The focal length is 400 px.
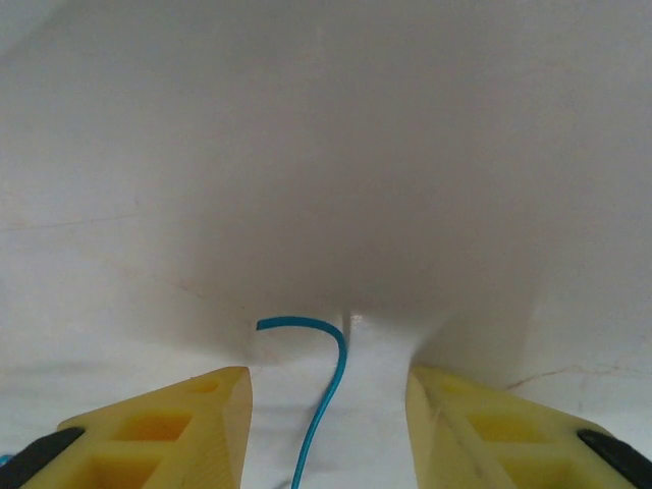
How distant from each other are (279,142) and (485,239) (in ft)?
0.14

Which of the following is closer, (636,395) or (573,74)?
(573,74)

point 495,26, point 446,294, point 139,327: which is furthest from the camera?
point 139,327

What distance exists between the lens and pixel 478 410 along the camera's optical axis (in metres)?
0.07

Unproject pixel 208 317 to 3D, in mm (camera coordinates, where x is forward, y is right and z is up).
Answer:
(97, -28, -18)

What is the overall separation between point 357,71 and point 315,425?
8.4 centimetres

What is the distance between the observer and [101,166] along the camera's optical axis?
0.09m

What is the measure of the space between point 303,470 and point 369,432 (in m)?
0.03

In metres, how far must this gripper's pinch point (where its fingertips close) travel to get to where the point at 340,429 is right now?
0.02

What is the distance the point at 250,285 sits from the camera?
0.297 ft

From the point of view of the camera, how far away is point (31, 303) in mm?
107

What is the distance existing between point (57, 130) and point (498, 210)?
0.298ft

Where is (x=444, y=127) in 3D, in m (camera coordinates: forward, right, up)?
(0.069, 0.021, 0.020)

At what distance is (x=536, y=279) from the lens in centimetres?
7.7

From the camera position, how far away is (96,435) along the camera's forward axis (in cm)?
6.3

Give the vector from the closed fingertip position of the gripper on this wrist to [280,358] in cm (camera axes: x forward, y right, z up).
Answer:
(0.4, -1.2, 0.6)

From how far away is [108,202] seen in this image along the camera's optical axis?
0.09 metres

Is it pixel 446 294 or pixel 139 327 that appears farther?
pixel 139 327

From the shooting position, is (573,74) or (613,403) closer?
(573,74)

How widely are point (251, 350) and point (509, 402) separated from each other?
58 mm

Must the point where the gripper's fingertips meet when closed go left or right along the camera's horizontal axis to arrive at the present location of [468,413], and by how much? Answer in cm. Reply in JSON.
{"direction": "right", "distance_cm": 2.4}

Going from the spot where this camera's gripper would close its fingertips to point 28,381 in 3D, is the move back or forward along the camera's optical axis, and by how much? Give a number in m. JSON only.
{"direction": "forward", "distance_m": 0.028}

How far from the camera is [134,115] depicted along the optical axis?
79mm

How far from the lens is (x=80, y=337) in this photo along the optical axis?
0.357 feet

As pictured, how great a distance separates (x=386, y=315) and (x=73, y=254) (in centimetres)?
7.7

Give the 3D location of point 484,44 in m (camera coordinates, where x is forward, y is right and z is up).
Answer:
(0.063, 0.025, 0.032)

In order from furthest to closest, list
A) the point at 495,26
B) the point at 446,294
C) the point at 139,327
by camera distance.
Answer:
the point at 139,327 > the point at 446,294 > the point at 495,26
